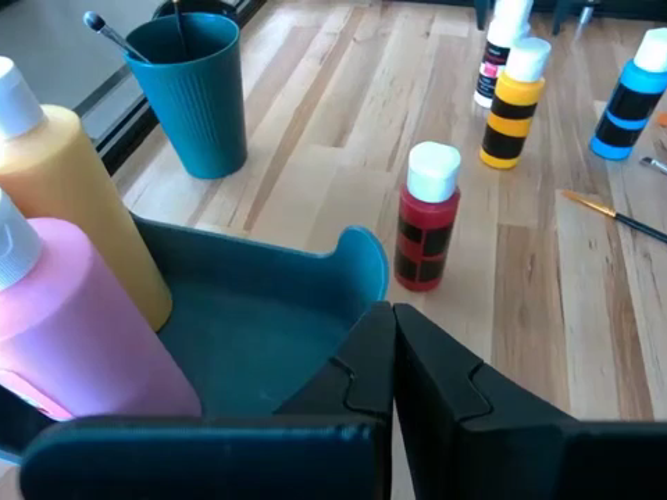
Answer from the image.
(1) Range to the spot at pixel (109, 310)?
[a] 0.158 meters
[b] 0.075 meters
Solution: a
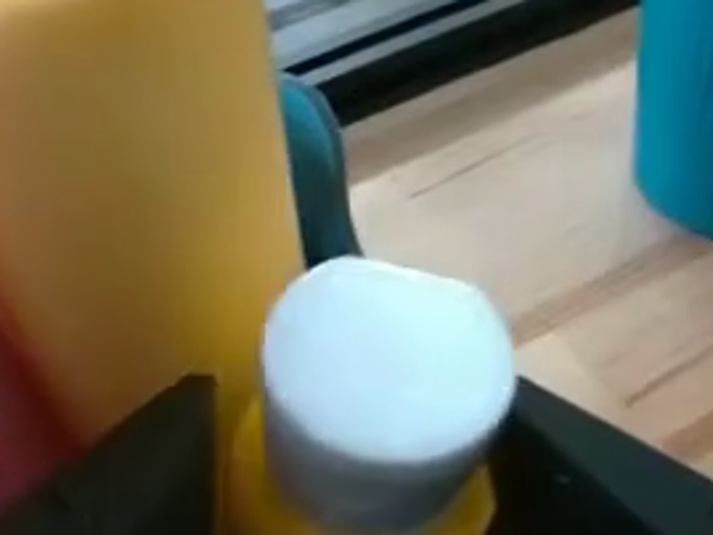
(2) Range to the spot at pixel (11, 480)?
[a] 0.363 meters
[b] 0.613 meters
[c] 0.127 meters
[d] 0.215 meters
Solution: c
